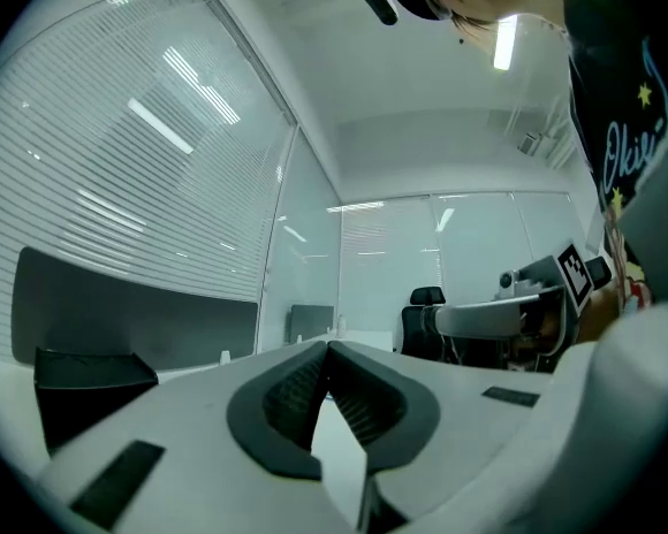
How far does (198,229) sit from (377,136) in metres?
2.785

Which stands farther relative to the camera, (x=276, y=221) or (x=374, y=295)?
(x=374, y=295)

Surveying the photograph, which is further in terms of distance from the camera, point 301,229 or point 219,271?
point 301,229

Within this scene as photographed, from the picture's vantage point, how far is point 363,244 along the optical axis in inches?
79.94

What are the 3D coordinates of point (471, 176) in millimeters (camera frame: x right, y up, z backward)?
(1776, 1114, -1709)

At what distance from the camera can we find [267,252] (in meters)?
0.855

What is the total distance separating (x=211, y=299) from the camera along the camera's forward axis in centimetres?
51.0

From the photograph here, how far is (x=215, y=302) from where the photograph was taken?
20.81 inches

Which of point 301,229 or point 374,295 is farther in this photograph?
point 374,295

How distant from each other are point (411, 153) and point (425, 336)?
228.5cm

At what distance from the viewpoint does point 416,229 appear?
1871mm

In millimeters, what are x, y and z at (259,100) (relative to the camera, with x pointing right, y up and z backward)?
(-431, 962, -696)

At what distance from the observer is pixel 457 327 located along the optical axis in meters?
0.115

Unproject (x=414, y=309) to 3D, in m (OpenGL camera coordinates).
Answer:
(0.788, -0.424, -1.627)

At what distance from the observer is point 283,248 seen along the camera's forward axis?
0.993 meters

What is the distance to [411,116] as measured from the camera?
6.878 ft

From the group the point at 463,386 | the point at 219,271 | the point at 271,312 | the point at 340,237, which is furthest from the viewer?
the point at 340,237

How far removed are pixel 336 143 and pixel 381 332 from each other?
2521 mm

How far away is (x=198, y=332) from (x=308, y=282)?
0.859 m

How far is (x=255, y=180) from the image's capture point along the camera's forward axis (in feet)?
2.477

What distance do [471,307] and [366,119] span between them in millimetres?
3256

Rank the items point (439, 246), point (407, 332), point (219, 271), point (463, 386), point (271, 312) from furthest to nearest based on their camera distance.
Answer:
point (439, 246) → point (407, 332) → point (271, 312) → point (219, 271) → point (463, 386)

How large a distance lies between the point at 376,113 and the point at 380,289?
2.683 m
